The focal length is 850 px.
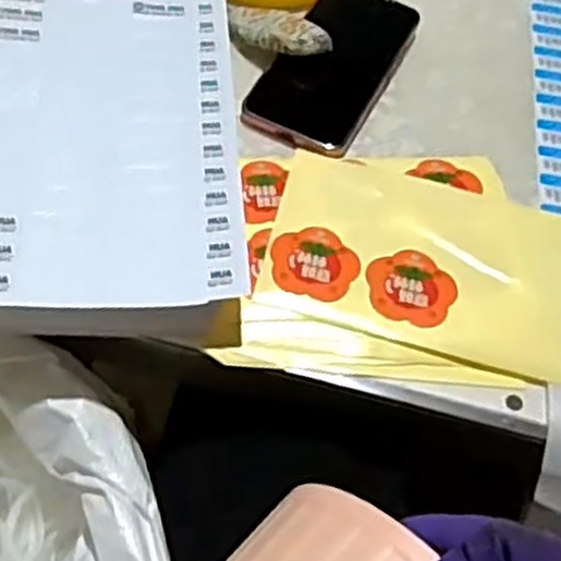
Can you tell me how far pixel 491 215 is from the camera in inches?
21.84

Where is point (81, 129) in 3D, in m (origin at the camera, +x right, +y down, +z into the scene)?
(-0.123, -0.093, 0.512)

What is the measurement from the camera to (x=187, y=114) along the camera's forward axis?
53.1cm

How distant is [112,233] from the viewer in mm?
477

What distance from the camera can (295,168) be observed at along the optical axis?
0.558m

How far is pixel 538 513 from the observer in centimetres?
49.2

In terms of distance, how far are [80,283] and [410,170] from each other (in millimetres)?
240

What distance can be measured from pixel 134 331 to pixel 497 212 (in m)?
0.250

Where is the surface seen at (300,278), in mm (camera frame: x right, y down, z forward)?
(12, -2, 506)

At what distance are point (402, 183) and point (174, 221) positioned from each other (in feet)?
0.537

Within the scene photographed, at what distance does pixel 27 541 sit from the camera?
21.42 inches

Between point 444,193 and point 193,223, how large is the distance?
0.582ft

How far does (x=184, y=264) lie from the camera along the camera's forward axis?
0.470 m

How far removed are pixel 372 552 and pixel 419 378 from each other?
158mm

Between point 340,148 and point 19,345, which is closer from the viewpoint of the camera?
point 19,345

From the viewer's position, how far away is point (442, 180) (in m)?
0.569

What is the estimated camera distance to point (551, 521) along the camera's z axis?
0.493 metres

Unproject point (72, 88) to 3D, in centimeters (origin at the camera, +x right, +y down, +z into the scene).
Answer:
(-13.2, -12.2, 52.8)

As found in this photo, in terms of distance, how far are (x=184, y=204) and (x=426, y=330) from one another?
0.159 m
